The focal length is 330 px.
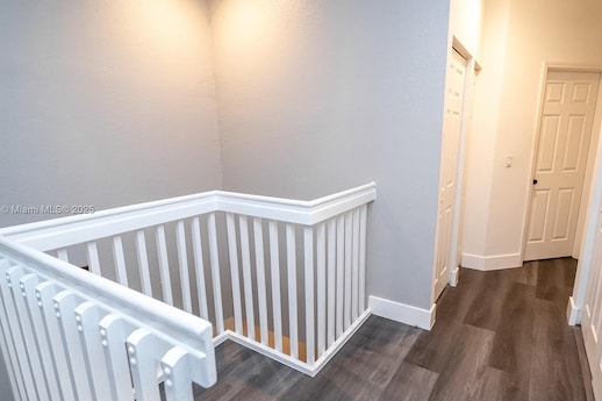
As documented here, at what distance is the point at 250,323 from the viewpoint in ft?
7.35

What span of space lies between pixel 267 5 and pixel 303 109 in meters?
0.87

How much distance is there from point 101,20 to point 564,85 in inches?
159

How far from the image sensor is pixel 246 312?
2236mm

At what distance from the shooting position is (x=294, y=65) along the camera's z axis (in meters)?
2.65

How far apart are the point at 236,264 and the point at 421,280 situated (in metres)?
1.31

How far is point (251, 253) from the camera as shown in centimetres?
321

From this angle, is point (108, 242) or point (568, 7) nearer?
point (108, 242)

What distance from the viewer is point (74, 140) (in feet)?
7.44

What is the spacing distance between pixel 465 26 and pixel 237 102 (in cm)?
193

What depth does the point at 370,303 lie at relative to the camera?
8.52 feet

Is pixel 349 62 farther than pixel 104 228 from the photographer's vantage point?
Yes

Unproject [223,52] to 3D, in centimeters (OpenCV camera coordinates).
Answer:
(-68, -131, 305)

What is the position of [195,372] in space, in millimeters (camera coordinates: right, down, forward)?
(-232, 383, 742)

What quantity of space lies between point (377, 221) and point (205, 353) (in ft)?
6.28

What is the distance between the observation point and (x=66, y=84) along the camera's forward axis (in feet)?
7.24

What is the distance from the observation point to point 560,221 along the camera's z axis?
349cm

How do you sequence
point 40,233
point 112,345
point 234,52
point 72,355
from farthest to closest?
point 234,52, point 40,233, point 72,355, point 112,345

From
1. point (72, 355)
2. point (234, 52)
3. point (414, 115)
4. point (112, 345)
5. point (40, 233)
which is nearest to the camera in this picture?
point (112, 345)

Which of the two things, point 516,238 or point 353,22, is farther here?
point 516,238

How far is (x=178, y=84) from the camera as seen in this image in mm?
2888

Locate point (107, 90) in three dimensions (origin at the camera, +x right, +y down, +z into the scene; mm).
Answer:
(-1341, -766, 2421)

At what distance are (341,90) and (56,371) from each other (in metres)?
2.22
